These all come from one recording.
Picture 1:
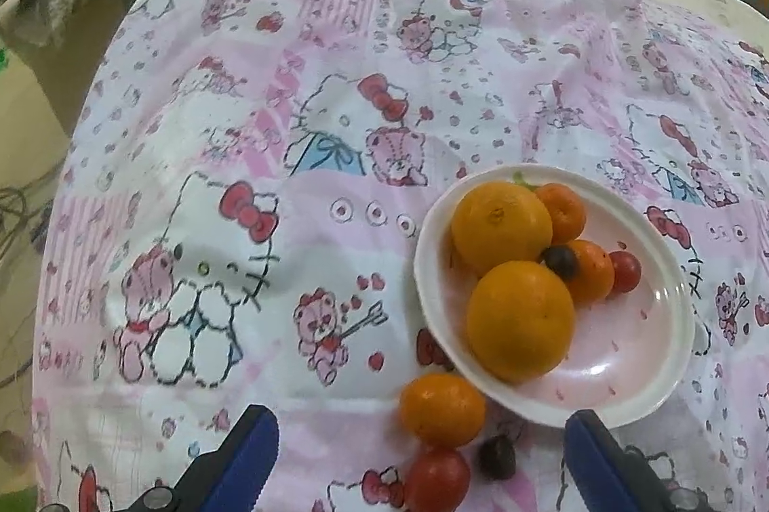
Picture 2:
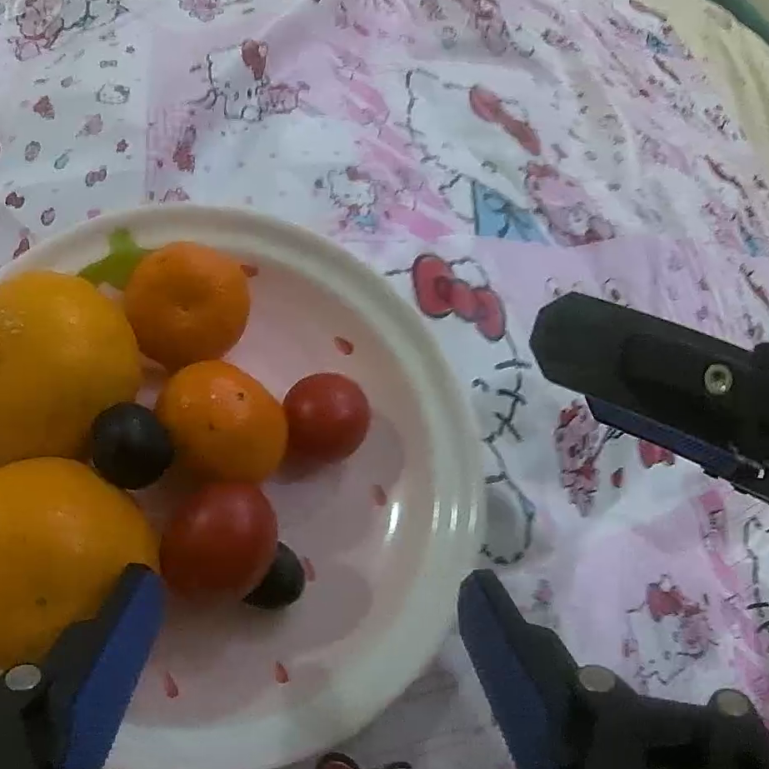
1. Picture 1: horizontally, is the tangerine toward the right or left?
Right
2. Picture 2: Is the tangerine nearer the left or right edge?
Left
